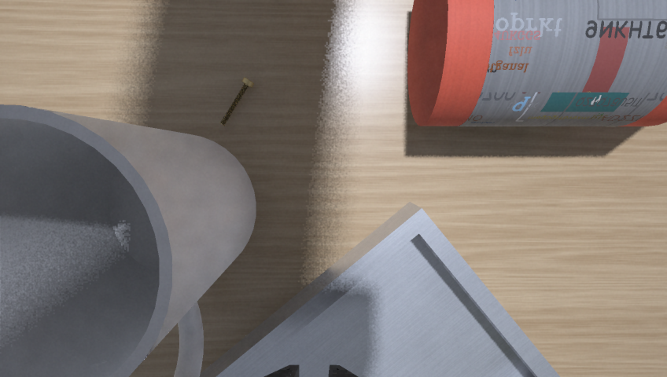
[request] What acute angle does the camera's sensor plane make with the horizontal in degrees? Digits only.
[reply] 5
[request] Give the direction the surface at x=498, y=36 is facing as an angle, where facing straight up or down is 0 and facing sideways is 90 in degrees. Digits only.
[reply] 9
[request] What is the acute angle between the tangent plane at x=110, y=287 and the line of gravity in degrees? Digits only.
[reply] 0
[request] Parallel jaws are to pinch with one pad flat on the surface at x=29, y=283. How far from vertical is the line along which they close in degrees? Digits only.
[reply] 90
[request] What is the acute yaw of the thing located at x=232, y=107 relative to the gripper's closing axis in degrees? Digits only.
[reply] 57
